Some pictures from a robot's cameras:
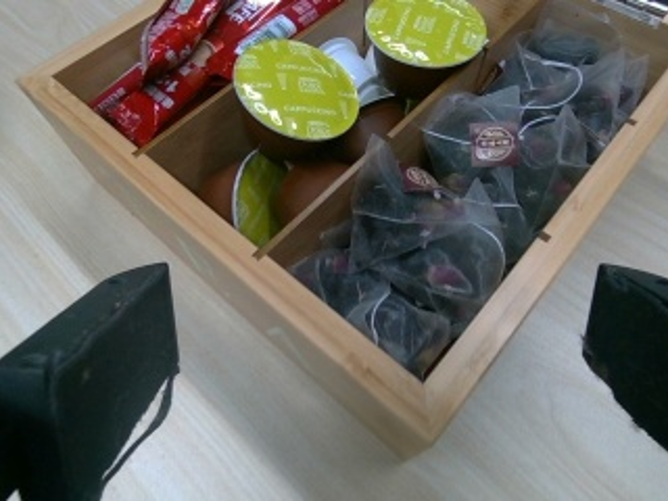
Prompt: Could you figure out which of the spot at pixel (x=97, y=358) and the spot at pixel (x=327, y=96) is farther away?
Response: The spot at pixel (x=327, y=96).

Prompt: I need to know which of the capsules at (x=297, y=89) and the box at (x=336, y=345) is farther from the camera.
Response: The capsules.

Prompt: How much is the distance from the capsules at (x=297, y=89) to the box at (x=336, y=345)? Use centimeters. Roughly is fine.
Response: 11 cm.

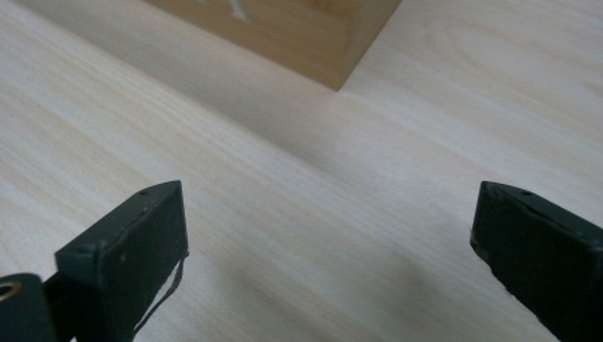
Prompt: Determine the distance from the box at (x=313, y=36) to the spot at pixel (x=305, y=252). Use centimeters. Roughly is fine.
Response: 9 cm.

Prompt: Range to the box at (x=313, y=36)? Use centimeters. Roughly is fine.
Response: 13 cm.

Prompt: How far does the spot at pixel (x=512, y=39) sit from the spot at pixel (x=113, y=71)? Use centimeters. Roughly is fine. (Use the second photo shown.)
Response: 21 cm.

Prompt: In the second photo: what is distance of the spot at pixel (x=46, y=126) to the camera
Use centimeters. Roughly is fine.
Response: 15 cm.

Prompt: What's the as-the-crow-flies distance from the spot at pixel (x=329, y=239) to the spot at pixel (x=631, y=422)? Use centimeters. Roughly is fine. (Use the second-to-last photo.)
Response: 15 cm.

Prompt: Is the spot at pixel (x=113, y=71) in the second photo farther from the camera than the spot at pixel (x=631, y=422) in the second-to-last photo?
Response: Nope.

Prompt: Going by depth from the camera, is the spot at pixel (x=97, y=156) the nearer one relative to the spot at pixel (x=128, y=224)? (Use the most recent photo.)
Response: Nope.

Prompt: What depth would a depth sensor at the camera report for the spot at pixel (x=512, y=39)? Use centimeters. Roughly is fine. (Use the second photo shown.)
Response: 16 cm.

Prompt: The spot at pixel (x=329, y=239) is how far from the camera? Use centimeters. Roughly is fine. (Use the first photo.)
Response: 19 cm.

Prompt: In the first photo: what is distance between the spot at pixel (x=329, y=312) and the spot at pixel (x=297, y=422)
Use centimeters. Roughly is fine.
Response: 8 cm.

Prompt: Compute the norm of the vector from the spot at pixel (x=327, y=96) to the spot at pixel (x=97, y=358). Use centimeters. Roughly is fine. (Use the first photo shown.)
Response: 15 cm.

